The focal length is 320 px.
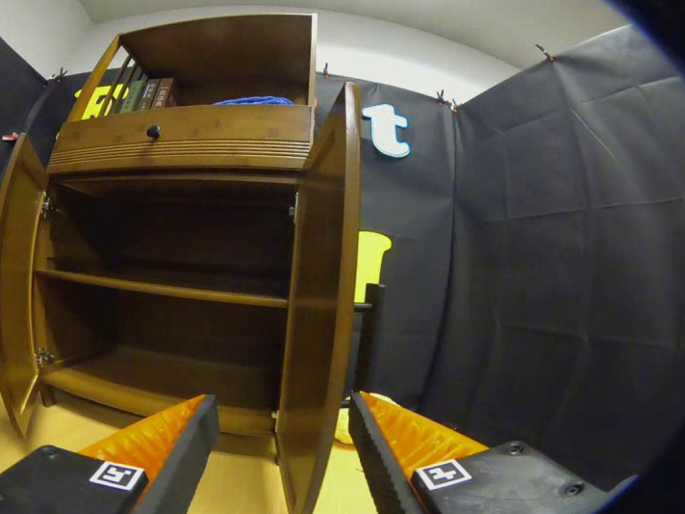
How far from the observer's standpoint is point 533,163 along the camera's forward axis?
81.0 centimetres

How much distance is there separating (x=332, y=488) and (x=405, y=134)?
131.4 centimetres

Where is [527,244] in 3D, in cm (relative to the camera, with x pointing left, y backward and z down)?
(-57.3, -82.7, -4.1)

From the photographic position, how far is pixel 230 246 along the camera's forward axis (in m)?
0.792

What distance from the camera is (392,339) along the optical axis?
3.718 feet

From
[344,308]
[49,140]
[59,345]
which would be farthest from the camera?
[49,140]

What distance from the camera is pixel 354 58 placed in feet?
4.094

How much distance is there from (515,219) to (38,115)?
1.861 m

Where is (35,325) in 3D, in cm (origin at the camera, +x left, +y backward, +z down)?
(61.4, -37.8, 16.6)

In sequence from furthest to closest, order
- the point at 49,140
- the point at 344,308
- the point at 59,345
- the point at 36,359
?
1. the point at 49,140
2. the point at 59,345
3. the point at 36,359
4. the point at 344,308

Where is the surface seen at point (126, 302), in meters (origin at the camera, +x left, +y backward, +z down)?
(0.648, -0.761, 0.162)

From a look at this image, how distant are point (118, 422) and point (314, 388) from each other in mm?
583

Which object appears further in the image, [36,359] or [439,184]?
[439,184]

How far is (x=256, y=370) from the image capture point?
0.818m

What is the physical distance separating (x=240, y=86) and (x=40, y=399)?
1.207 meters

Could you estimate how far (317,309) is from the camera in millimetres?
270

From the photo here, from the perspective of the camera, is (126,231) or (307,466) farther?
(126,231)

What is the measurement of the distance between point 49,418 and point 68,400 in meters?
0.107

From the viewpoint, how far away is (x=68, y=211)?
0.482 meters

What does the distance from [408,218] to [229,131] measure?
81.1cm

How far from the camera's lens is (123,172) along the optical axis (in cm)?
44.1

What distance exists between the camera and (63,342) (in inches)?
18.83

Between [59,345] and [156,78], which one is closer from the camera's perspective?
[59,345]
